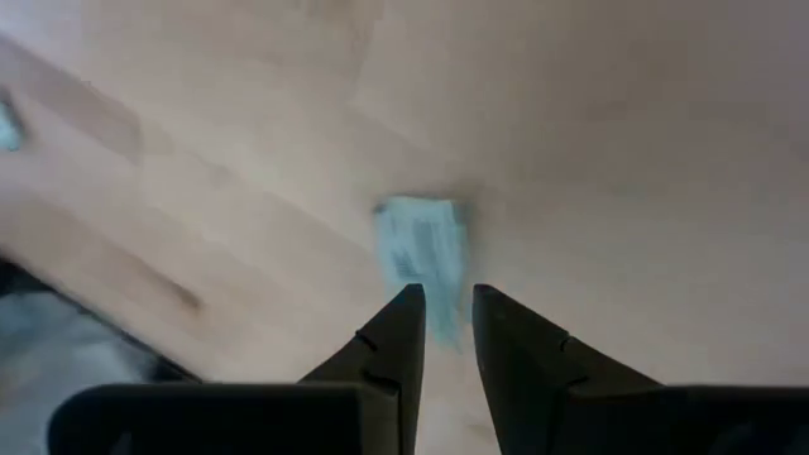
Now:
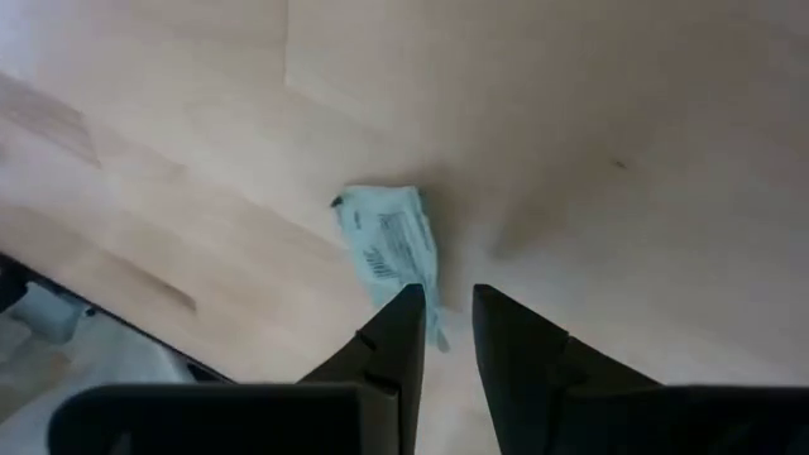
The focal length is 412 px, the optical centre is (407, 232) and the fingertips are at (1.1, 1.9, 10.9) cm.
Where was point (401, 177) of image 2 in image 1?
[440, 192]
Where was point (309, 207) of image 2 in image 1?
[347, 214]
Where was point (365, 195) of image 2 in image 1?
[406, 206]
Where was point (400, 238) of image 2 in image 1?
[431, 245]
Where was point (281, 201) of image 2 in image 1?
[320, 207]
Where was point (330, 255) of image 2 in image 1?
[358, 261]
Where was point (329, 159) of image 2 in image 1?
[374, 173]
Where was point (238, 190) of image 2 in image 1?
[277, 194]
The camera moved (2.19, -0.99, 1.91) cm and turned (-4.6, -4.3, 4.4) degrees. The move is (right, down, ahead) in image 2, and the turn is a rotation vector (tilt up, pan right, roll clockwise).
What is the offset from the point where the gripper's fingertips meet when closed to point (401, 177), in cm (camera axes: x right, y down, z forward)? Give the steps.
Same point in image 1: (440, 192)
Lens distortion: small
Without the rotation = (440, 192) rotated by (4.6, 4.3, -4.4) degrees = (467, 154)
Parallax in x = 467 - 401 = 66 px
Pixels from centre = 467 - 407 = 60 px
Depth = (focal length * move right - pixels from centre * move ahead) / parallax = (412 * 2.19 - 60 * 1.91) / 66 = (902.28 - 114.6) / 66 = 787.68 / 66 = 11.9 cm
Right of the camera = (x - centre x) * depth / focal length = (401 - 407) * 11.9 / 412 = -0.2 cm
Down from the camera = (y - centre y) * depth / focal length = (177 - 232) * 11.9 / 412 = -1.6 cm
Offset = (right, down, depth) - fingertips = (-0.2, -1.6, 11.9) - (1.1, 1.9, 10.9) = (-1.3, -3.5, 1.0) cm
Is that point where the fingertips would close? no
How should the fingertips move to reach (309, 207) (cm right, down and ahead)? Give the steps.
Same point in image 1: (347, 214)
Lens distortion: small
Without the rotation = (347, 214) rotated by (4.6, 4.3, -4.4) degrees = (376, 184)
Parallax in x = 376 - 309 = 67 px
Pixels from centre = 376 - 407 = -31 px
Depth = (focal length * move right - pixels from centre * move ahead) / parallax = (412 * 2.19 - (-31) * 1.91) / 67 = (902.28 - (-59.21)) / 67 = 961.49 / 67 = 14.4 cm
Right of the camera = (x - centre x) * depth / focal length = (309 - 407) * 14.4 / 412 = -3.4 cm
Down from the camera = (y - centre y) * depth / focal length = (207 - 232) * 14.4 / 412 = -0.9 cm
Offset = (right, down, depth) - fingertips = (-3.4, -0.9, 14.4) - (1.1, 1.9, 10.9) = (-4.5, -2.8, 3.5) cm
Is that point where the fingertips would close? no
